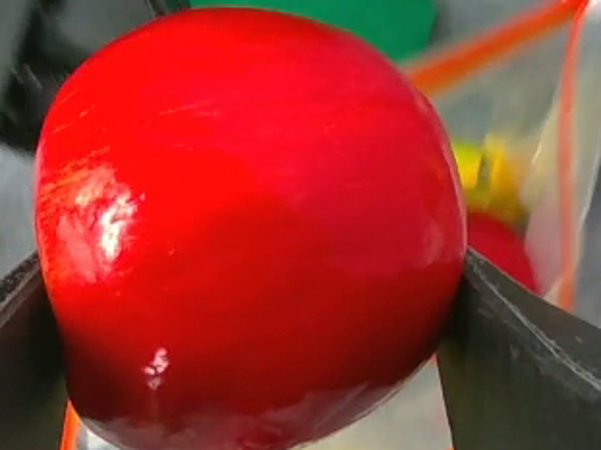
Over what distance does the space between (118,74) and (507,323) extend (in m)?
0.065

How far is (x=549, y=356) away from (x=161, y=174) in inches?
2.14

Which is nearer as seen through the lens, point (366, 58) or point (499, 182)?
point (366, 58)

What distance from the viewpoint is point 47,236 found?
0.360 ft

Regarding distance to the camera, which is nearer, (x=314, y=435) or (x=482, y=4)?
(x=314, y=435)

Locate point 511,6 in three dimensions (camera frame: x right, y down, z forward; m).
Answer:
(0.121, -0.125, 0.428)

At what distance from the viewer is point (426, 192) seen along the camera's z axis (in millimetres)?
116

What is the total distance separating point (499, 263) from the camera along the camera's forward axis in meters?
0.337

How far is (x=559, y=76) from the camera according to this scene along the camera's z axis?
397mm

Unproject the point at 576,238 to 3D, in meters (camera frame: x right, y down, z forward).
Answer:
(0.136, 0.006, 0.380)

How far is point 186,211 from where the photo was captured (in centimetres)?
10.2

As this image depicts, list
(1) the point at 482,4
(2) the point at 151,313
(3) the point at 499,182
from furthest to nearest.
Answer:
(1) the point at 482,4
(3) the point at 499,182
(2) the point at 151,313

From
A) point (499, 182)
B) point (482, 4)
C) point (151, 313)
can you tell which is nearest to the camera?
point (151, 313)

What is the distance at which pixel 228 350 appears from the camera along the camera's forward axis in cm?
10.6

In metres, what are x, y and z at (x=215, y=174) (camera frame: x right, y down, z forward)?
(-0.012, -0.007, 0.103)

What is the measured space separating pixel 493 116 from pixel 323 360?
0.313 meters

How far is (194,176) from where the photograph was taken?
4.05 inches

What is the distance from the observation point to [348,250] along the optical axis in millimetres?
108

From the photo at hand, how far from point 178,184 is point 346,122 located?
1.02 inches

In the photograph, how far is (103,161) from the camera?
10.5cm

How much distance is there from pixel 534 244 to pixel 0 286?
0.287 m
